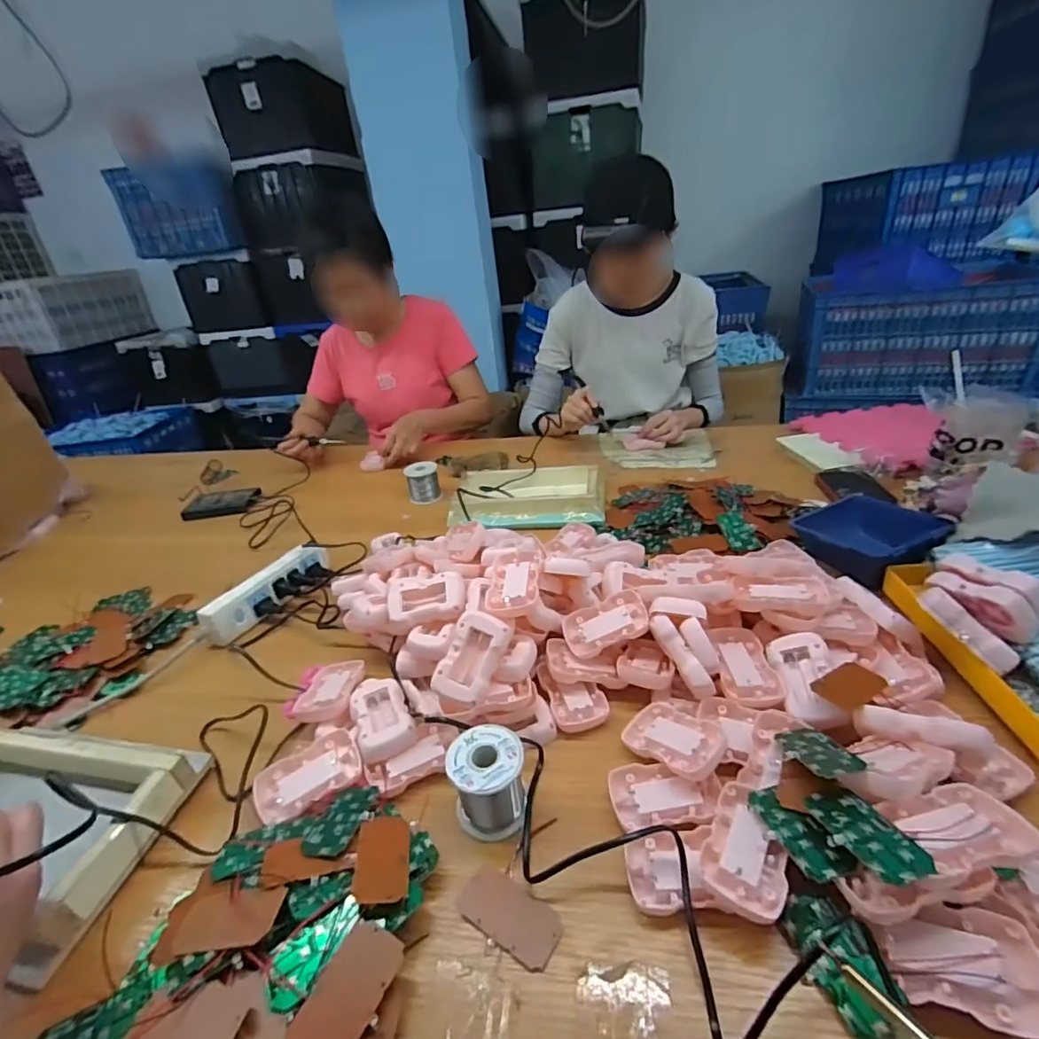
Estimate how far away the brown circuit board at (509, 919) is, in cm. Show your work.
Edge pixels: (467, 881), (554, 950)
Actual span ≈ 8.0 cm
Span in the image = sqrt((554 - 467)^2 + (950 - 881)^2) = 111 px
Focal length ≈ 520 px
Depth = focal length * actual span / span in the image = 520 * 8.0 / 111 = 37.5 cm
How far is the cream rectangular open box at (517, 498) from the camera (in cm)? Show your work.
Edge pixels: (449, 503), (603, 494)
Actual span ≈ 27.0 cm
Span in the image = sqrt((603 - 449)^2 + (503 - 494)^2) = 154 px
Depth = focal length * actual span / span in the image = 520 * 27.0 / 154 = 91.2 cm
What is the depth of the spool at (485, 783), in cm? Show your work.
Edge pixels: (484, 724), (484, 841)
Actual span ≈ 9.9 cm
Span in the image = 841 - 724 = 117 px
Depth = focal length * actual span / span in the image = 520 * 9.9 / 117 = 44.0 cm
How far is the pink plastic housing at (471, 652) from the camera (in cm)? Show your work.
Edge pixels: (492, 615), (452, 701)
Actual span ≈ 9.1 cm
Span in the image = sqrt((492 - 452)^2 + (701 - 615)^2) = 95 px
Depth = focal length * actual span / span in the image = 520 * 9.1 / 95 = 49.8 cm
